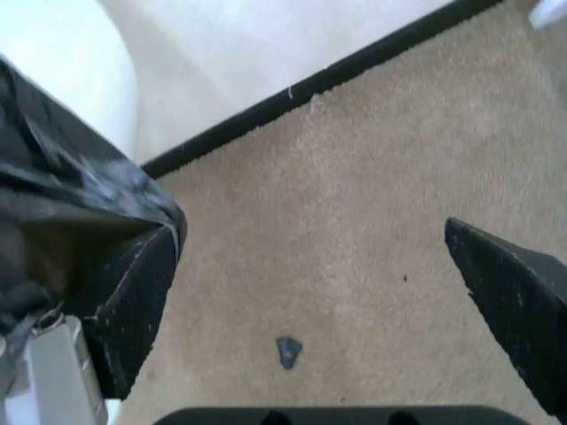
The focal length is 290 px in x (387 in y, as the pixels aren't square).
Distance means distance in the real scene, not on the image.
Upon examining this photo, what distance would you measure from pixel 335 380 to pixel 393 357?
0.10 m

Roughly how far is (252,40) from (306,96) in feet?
0.57

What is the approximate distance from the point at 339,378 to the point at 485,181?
37.1 centimetres

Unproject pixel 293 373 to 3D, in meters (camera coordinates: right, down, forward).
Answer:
(0.023, 0.214, 0.516)

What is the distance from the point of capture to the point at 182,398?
548 mm

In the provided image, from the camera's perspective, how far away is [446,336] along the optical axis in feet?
1.56

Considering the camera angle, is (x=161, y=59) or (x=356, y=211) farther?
(x=356, y=211)

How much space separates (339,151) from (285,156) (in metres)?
0.11

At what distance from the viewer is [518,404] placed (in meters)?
0.44

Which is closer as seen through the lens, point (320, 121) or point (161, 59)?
point (161, 59)

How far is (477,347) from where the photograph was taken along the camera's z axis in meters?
0.46

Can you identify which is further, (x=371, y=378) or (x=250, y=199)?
(x=250, y=199)

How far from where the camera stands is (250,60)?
488 millimetres

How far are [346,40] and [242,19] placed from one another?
0.670 feet

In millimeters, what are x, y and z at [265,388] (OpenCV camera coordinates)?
(-28, 237, 521)

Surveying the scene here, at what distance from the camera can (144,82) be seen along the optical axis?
45.4 cm

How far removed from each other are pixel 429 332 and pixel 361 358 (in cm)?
11.7

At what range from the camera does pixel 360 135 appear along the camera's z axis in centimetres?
57.8

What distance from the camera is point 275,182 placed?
598 mm

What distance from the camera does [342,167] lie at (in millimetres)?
574

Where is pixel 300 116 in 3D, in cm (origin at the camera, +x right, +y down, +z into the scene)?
(4.3, -15.7, 61.3)
